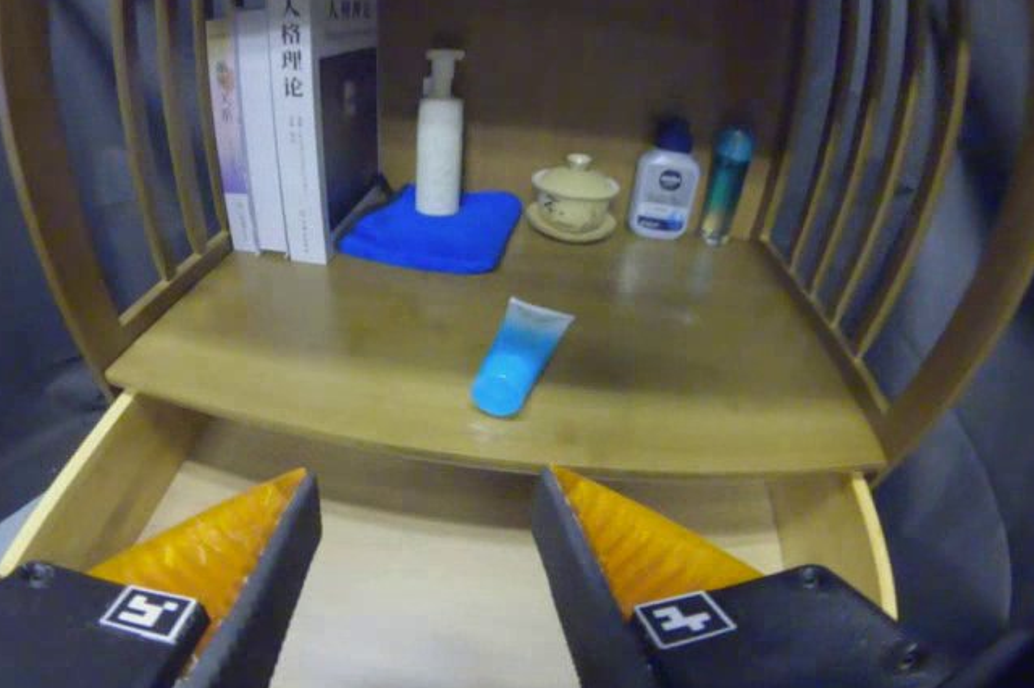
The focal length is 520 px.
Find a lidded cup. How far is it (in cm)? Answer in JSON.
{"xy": [574, 196], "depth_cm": 44.0}
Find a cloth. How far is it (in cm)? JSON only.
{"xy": [432, 231], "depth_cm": 46.1}
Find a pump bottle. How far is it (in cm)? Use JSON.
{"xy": [440, 134], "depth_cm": 47.5}
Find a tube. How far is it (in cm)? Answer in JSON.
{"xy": [519, 357], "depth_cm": 28.8}
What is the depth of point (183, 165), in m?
0.369
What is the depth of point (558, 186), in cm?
45.2
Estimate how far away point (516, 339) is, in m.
0.307
